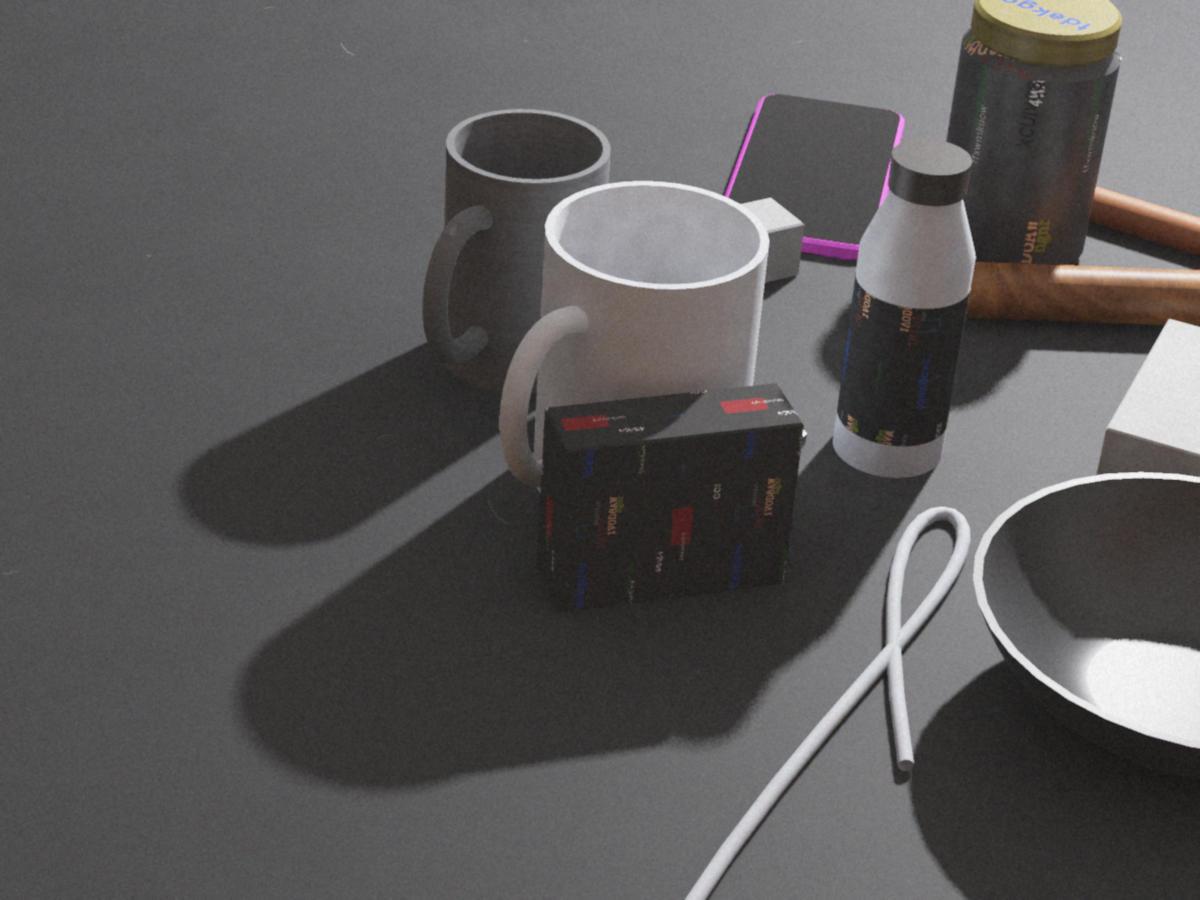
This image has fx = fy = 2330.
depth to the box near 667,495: 0.826 m
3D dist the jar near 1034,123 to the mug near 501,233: 0.256 m
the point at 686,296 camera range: 0.829 m
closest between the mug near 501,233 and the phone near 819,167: the mug
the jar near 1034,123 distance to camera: 1.023 m
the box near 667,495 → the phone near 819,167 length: 0.355 m
